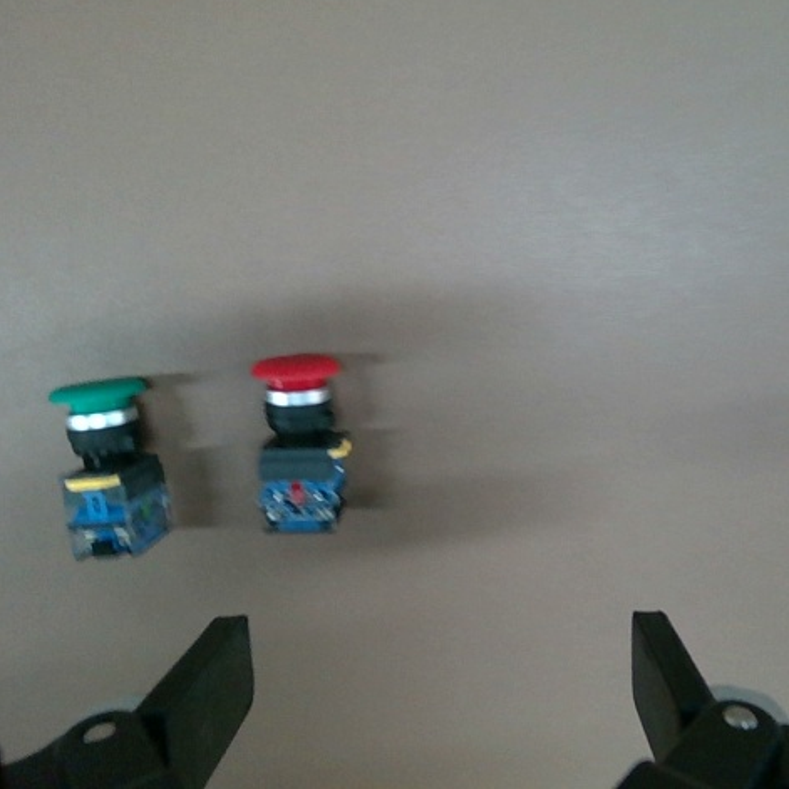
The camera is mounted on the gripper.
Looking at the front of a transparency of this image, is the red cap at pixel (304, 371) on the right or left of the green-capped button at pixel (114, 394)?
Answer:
right
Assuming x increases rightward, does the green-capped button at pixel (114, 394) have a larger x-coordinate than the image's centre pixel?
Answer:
no
